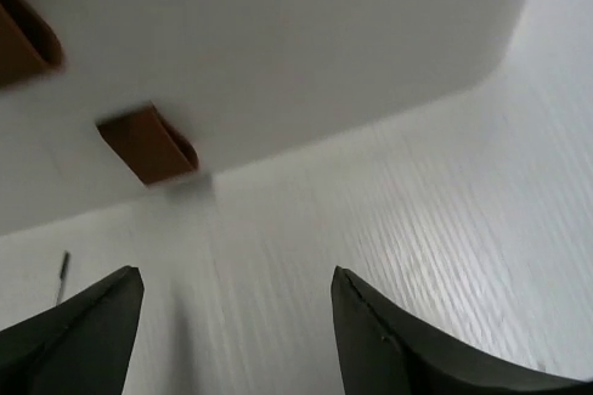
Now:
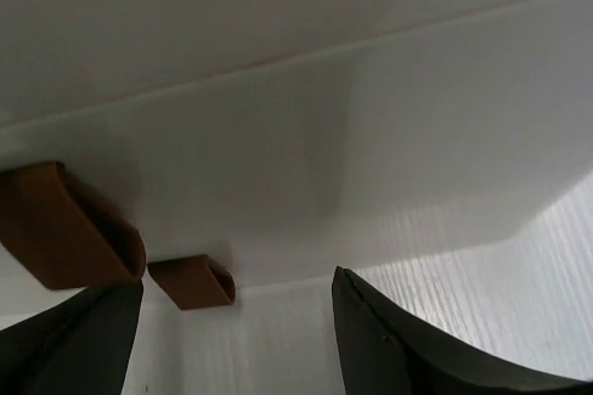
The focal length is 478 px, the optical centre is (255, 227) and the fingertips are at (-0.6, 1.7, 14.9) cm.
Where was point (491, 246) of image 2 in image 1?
[466, 93]
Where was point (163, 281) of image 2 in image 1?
[119, 148]
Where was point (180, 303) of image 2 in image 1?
[141, 174]
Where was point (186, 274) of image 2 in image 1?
[142, 136]
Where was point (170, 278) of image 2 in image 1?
[126, 146]
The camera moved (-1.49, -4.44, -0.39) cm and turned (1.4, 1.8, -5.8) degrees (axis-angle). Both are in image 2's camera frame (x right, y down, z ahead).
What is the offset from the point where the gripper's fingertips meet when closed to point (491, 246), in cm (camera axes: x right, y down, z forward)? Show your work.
Match in image 1: (466, 93)
Lens distortion: small
Without the rotation = (466, 93) rotated by (-1.4, -1.8, 5.8) degrees = (459, 128)
Shift in y = 128 - 246 = -118 px
Pixels from centre = 128 - 227 = -99 px
Depth = (focal length * move down - pixels from centre * move ahead) / shift = (478 * (-4.44) - (-99) * (-0.39)) / (-118) = (-2122.32 - 38.61) / (-118) = -2160.93 / (-118) = 18.3 cm
Right of the camera = (x - centre x) * depth / focal length = (491 - 255) * 18.3 / 478 = 9.0 cm
Down from the camera = (y - centre y) * depth / focal length = (246 - 227) * 18.3 / 478 = 0.7 cm
Offset = (right, down, depth) - fingertips = (9.0, 0.7, 18.3) - (-0.6, 1.7, 14.9) = (9.6, -1.0, 3.4) cm
Between the fingers? no
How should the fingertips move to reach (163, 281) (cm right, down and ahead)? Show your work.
Match in image 1: (119, 148)
Lens distortion: small
Without the rotation = (119, 148) rotated by (-1.4, -1.8, 5.8) degrees = (111, 145)
Shift in y = 145 - 281 = -136 px
Pixels from centre = 145 - 227 = -82 px
Depth = (focal length * move down - pixels from centre * move ahead) / shift = (478 * (-4.44) - (-82) * (-0.39)) / (-136) = (-2122.32 - 31.98) / (-136) = -2154.3 / (-136) = 15.8 cm
Right of the camera = (x - centre x) * depth / focal length = (163 - 255) * 15.8 / 478 = -3.0 cm
Down from the camera = (y - centre y) * depth / focal length = (281 - 227) * 15.8 / 478 = 1.8 cm
Offset = (right, down, depth) - fingertips = (-3.0, 1.8, 15.8) - (-0.6, 1.7, 14.9) = (-2.4, 0.1, 0.9) cm
Between the fingers? maybe
